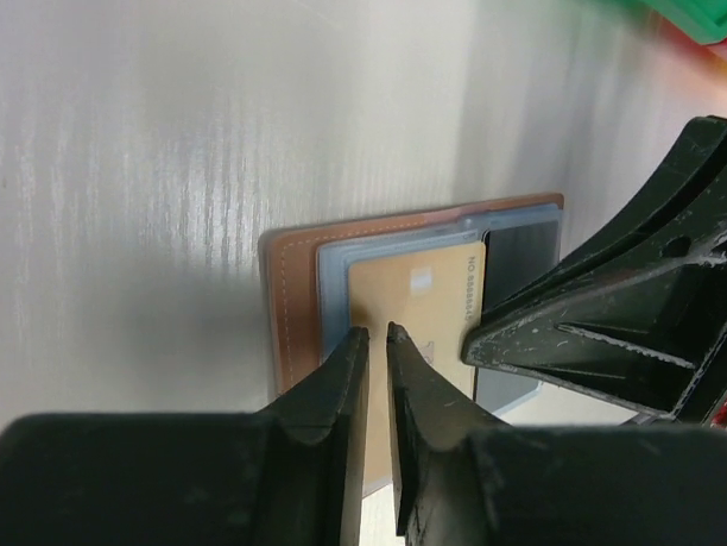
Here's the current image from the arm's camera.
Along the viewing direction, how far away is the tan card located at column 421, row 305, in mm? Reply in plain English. The range from the camera to the tan card located at column 421, row 305 is 166 millimeters.
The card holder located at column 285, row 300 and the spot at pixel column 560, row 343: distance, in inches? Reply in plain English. Straight-line distance, the card holder located at column 285, row 300 to the spot at pixel column 560, row 343: 4.1 inches.
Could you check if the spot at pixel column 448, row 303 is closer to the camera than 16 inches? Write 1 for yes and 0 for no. 1
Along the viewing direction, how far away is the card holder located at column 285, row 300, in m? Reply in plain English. The card holder located at column 285, row 300 sits 0.137 meters from the camera.
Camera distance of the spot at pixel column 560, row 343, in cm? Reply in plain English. The camera sees the spot at pixel column 560, row 343 at a depth of 17.3 centimeters.
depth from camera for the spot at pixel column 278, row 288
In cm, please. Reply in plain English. The distance between the lens and the spot at pixel column 278, row 288 is 13.5 centimeters.
